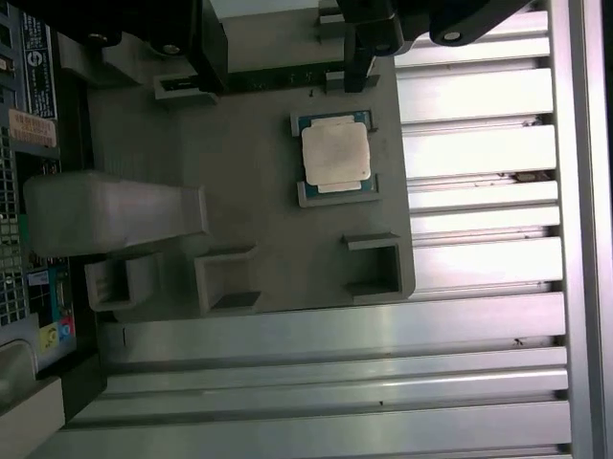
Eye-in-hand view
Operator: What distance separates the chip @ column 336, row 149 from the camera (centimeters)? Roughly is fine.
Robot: 25
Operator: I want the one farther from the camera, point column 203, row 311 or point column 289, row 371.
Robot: point column 289, row 371
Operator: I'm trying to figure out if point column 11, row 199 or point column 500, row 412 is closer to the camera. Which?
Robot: point column 11, row 199
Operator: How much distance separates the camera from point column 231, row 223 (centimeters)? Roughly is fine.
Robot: 27
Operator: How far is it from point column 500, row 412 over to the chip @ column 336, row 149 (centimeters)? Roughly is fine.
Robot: 22
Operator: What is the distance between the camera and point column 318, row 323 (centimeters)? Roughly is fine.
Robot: 27
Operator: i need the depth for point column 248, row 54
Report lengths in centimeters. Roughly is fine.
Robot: 26
